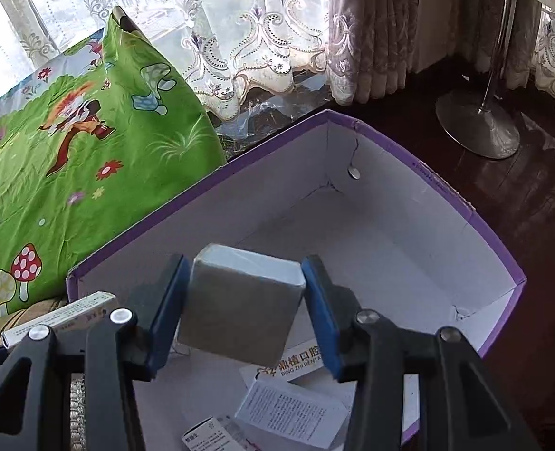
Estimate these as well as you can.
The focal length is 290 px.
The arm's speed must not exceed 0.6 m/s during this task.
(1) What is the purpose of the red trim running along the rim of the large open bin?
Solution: The trim along the rim of the bin is purple, not red.
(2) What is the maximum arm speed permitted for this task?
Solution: The maximum permitted arm speed is 0.6 m/s.
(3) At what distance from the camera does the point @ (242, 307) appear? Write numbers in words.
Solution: ten centimetres
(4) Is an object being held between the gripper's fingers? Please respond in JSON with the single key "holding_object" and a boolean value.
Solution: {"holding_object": true}
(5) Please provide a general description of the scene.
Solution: A two-fingered gripper holds a pale, box-shaped item over a large open container with several small packages inside. A bright green cloth with cartoon pictures lies to the left, and patterned curtains hang in the background. A round metal base with an upright pole stands on the dark floor at the upper right.
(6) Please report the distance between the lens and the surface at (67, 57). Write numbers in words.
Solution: forty-eight centimetres
